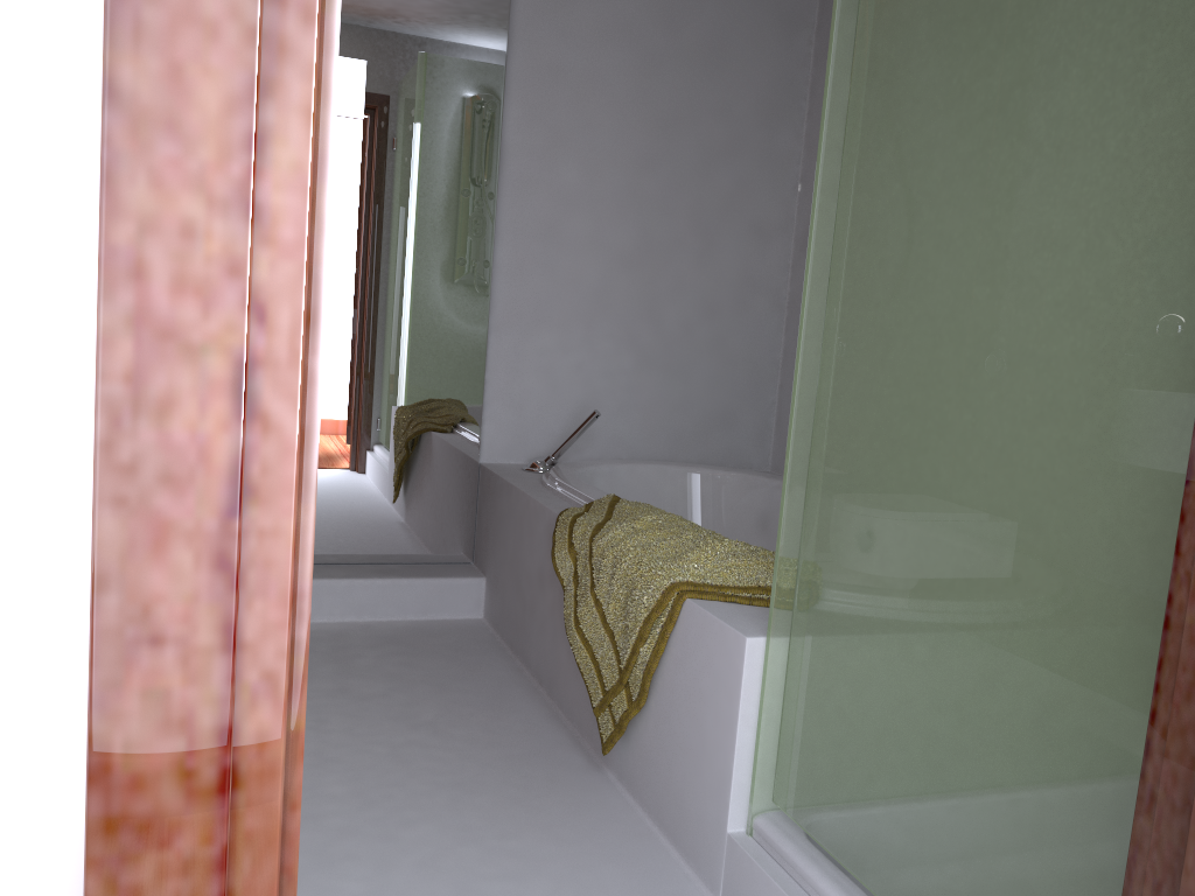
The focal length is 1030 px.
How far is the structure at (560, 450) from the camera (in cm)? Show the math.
Edges: (530, 471), (600, 414)
Real size: about 27.8 cm
Apparent size = sqrt((600 - 530)^2 + (471 - 414)^2) = 90 px
Depth = focal length * real size / apparent size = 1030 * 27.8 / 90 = 318.2 cm
